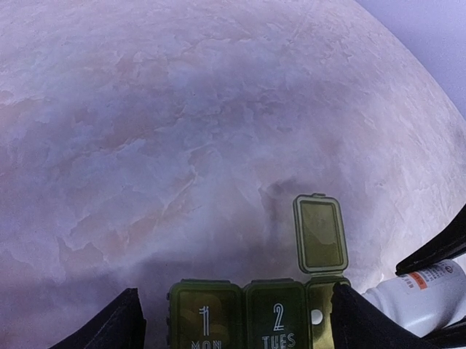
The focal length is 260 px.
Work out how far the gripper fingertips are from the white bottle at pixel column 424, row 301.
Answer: My estimate: 8 centimetres.
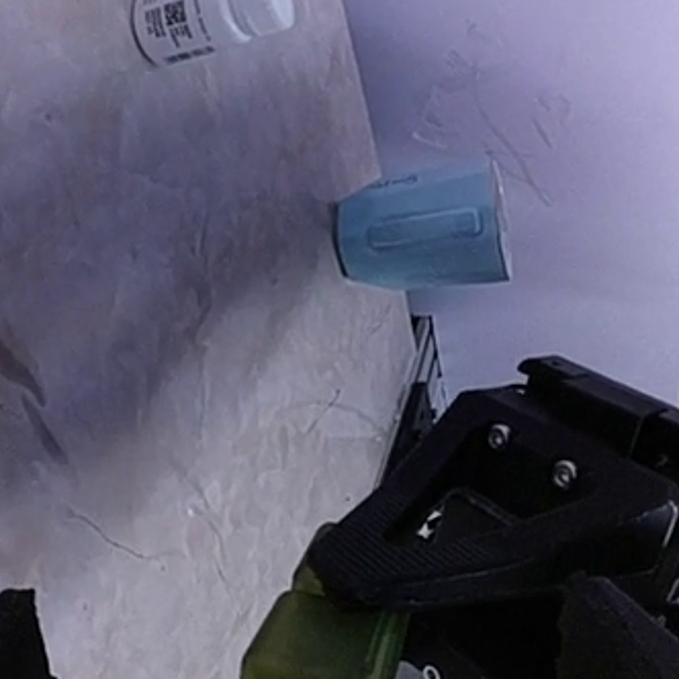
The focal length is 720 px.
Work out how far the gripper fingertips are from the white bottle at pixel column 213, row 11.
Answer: My estimate: 23 centimetres.
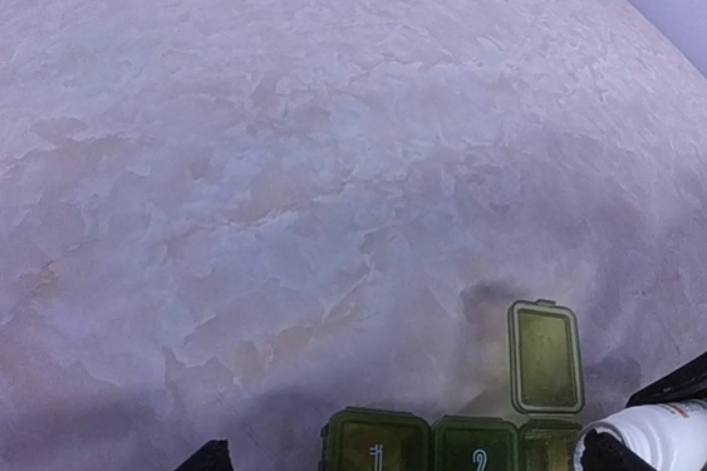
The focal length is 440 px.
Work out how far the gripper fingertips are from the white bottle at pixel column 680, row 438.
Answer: My estimate: 9 centimetres.
